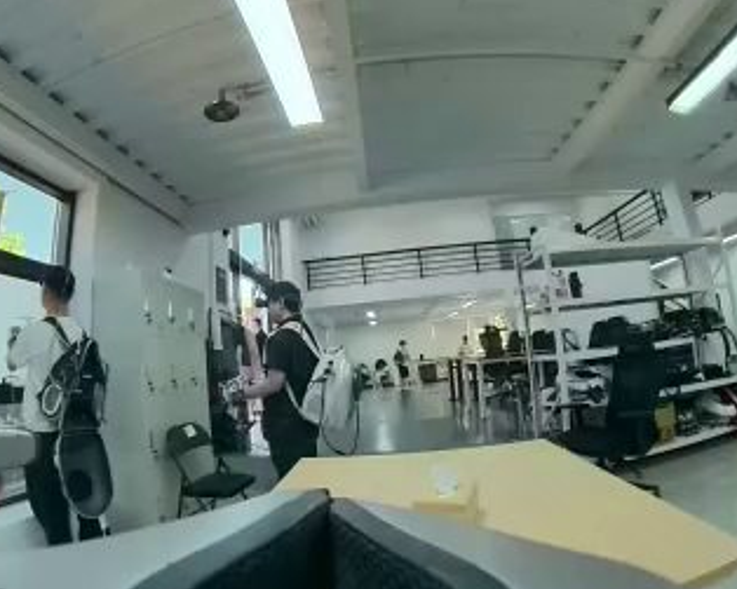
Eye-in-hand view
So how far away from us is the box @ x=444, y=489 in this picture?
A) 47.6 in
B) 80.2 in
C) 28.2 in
C) 28.2 in
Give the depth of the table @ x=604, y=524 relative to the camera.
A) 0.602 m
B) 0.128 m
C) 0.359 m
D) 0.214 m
A) 0.602 m
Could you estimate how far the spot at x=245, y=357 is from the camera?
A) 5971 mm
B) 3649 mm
B) 3649 mm
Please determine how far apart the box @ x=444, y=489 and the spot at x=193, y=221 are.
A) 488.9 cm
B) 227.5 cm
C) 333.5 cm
C) 333.5 cm
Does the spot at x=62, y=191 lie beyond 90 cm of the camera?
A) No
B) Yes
B) Yes
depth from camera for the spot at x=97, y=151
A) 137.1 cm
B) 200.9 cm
B) 200.9 cm
